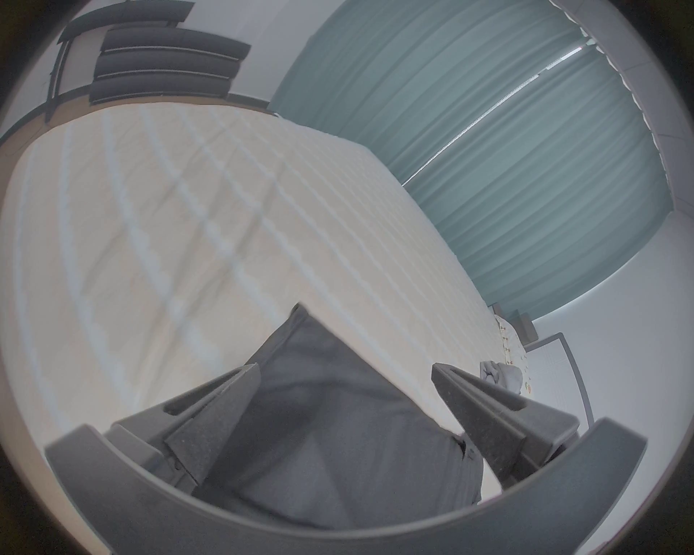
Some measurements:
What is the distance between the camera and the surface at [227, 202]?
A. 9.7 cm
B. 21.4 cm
B
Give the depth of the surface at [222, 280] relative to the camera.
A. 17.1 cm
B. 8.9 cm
A
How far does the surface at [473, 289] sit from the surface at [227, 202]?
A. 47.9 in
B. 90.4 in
A
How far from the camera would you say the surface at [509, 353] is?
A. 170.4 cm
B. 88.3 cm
B
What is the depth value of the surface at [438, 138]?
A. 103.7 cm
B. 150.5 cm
A
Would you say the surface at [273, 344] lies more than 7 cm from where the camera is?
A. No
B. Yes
B
